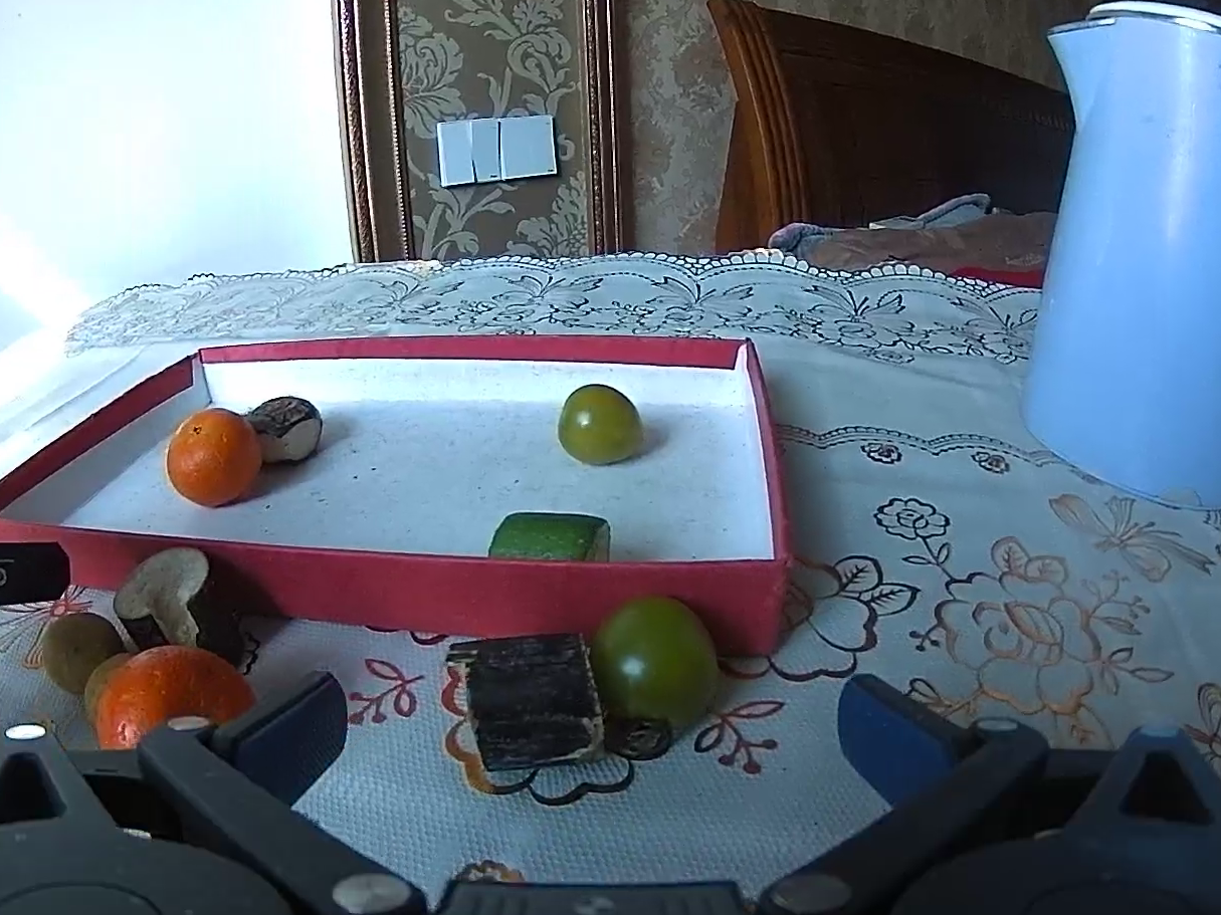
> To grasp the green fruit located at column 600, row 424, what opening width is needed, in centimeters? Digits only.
3.5
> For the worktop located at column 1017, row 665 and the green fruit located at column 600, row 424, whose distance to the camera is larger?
green fruit
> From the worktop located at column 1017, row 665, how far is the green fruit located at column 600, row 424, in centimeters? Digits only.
18.1
